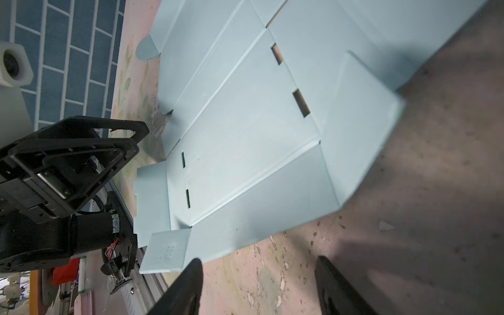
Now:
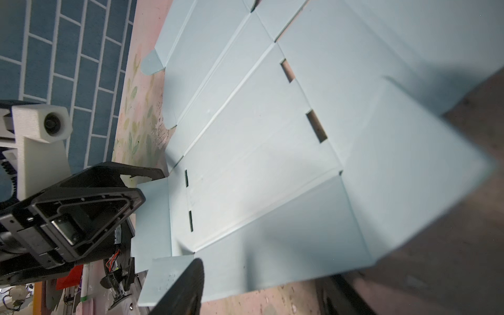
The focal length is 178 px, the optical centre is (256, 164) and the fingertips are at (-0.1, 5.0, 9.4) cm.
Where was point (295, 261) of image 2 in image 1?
[279, 216]
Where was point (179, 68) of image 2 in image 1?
[175, 54]
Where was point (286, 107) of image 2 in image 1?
[275, 87]
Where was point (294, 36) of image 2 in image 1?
[283, 22]
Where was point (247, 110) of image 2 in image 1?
[243, 91]
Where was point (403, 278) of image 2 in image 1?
[376, 224]
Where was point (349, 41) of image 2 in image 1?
[330, 24]
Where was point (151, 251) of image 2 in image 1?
[151, 227]
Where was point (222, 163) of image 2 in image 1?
[220, 143]
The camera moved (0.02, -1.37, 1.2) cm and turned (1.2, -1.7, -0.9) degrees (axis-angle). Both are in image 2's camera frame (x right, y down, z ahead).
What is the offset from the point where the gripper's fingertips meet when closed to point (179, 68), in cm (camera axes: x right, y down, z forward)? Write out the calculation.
Same point in image 1: (175, 54)
Lens distortion: small
With the camera's turn undone = (175, 54) rotated by (-1.2, 1.7, 0.9) degrees = (184, 59)
Parallax in y = 59 - 68 = -9 px, too small to triangulate
Depth by eye ≈ 22.8 cm
Right of the camera ≈ -9.8 cm
Down from the camera ≈ -11.5 cm
From the fingertips = (right, down, depth) - fingertips = (-9.8, -11.5, 22.8) - (-0.1, 5.0, 9.4) = (-9.7, -16.5, 13.4) cm
Between the fingers? no
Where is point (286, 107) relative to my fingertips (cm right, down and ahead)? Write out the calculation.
Same point in image 1: (275, 87)
Lens distortion: small, but non-square pixels can throw off triangulation
Depth by eye ≈ 11.1 cm
Right of the camera ≈ 1.9 cm
Down from the camera ≈ -3.3 cm
From the fingertips = (right, down, depth) - fingertips = (1.9, -3.3, 11.1) - (-0.1, 5.0, 9.4) = (2.0, -8.3, 1.7) cm
Between the fingers? no
